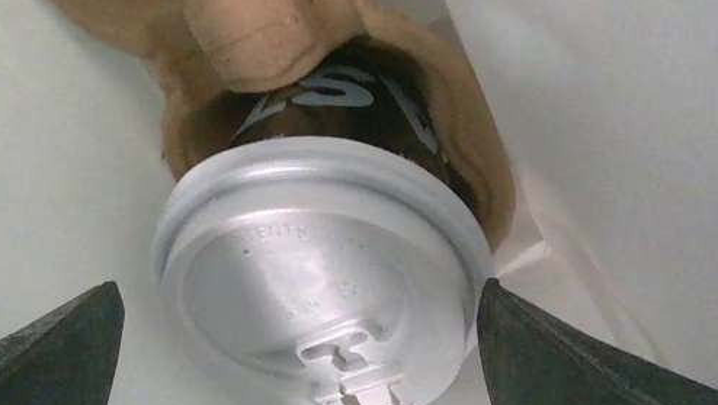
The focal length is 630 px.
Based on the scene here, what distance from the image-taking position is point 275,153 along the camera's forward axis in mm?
143

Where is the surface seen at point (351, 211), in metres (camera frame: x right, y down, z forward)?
(-0.002, 0.002, 0.140)

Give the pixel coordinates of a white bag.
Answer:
[701,80]

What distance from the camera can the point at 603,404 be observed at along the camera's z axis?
0.090m

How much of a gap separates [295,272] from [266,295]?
0.036 ft

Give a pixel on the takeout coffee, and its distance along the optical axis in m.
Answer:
(324, 292), 0.155 m

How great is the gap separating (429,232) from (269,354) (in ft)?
0.184

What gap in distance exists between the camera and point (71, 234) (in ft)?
0.829

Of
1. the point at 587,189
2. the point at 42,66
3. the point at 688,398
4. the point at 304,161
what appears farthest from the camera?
the point at 587,189

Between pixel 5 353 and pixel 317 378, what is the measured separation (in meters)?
0.091

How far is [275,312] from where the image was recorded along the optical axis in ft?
0.521

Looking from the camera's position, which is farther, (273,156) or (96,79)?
(96,79)

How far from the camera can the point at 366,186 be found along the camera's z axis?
14.4cm

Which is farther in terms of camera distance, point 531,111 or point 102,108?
point 531,111

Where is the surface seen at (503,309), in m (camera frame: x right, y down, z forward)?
(0.030, 0.023, 0.133)

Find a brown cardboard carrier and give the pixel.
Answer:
[263,16]

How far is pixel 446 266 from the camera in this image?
0.149 meters

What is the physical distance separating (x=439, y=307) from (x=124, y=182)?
0.151 meters

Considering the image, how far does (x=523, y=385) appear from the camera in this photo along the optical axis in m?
0.120

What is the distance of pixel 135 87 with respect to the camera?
0.757 feet
